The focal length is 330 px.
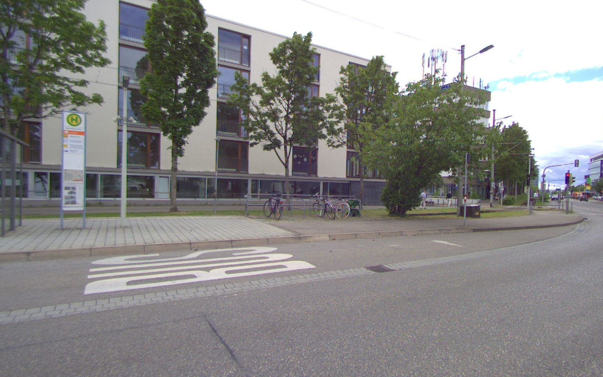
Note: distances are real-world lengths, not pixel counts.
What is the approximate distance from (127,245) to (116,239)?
0.53 meters

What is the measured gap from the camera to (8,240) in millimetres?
7140

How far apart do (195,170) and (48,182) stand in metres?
10.7

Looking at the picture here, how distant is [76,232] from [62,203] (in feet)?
4.38

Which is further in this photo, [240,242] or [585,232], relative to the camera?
[585,232]

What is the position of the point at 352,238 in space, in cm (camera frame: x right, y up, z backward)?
(152, -143, -983)

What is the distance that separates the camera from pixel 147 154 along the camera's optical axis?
23.2m

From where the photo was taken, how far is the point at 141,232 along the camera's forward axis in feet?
28.6

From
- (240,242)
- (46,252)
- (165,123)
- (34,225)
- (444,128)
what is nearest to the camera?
(46,252)

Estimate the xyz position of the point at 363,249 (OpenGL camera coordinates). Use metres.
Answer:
(1.57, -1.48, -8.39)

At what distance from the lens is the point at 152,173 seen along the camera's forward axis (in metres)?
22.3

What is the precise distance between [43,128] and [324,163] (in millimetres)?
20127

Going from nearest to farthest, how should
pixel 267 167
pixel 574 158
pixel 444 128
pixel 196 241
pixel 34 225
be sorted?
pixel 196 241, pixel 34 225, pixel 444 128, pixel 267 167, pixel 574 158

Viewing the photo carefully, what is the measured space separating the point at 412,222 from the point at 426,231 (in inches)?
54.5

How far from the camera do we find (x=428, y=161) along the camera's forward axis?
1604cm

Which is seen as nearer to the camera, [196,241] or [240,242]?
[196,241]

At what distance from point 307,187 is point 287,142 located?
1334 inches

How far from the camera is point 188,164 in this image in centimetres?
2440

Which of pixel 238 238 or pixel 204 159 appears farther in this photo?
pixel 204 159

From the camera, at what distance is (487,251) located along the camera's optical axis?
899cm

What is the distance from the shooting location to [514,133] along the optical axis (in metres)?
53.3

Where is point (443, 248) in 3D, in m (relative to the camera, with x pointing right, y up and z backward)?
(3.85, -1.55, -8.99)

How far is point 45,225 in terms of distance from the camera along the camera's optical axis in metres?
9.15
